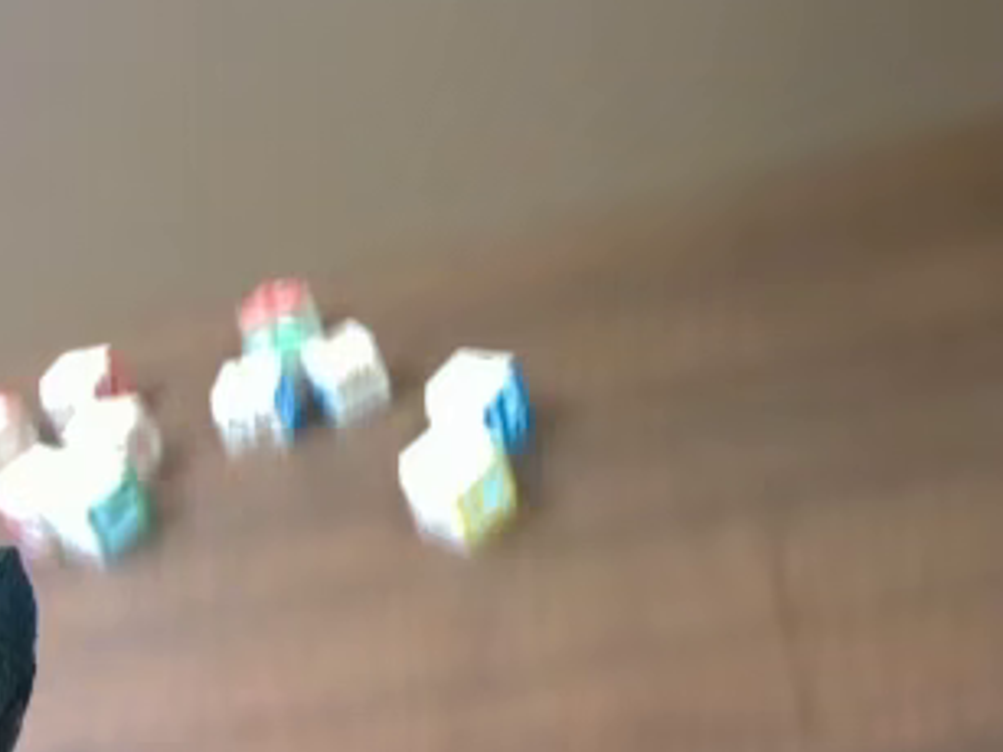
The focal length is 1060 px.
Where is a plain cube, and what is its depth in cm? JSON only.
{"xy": [478, 384], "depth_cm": 44.8}
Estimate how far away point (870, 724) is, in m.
0.291
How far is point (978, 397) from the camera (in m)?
0.400
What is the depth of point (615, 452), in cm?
42.7
